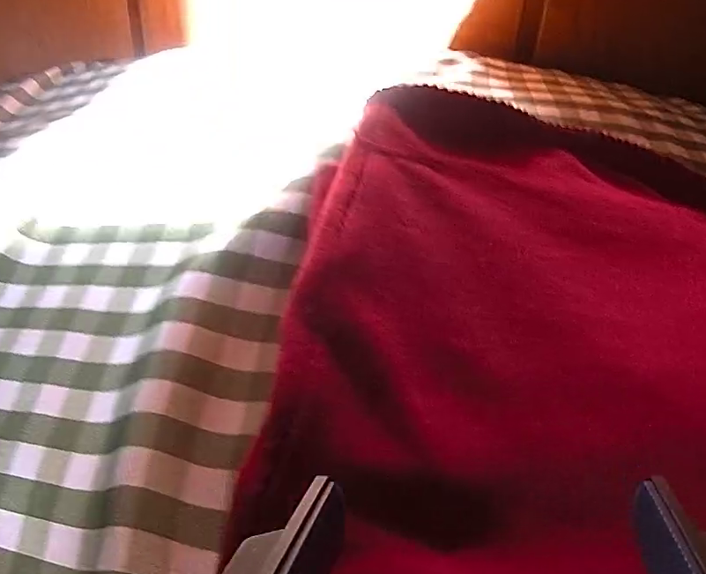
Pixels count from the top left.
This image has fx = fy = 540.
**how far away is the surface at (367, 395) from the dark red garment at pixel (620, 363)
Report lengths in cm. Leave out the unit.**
7.3

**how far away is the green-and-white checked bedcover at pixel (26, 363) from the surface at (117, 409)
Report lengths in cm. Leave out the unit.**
6.6

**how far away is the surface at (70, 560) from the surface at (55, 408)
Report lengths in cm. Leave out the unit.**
6.8

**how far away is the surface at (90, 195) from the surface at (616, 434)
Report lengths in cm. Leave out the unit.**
29.1

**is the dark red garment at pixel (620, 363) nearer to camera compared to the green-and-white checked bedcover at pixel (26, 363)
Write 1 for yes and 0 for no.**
1

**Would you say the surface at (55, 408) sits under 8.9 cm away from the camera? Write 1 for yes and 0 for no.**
0

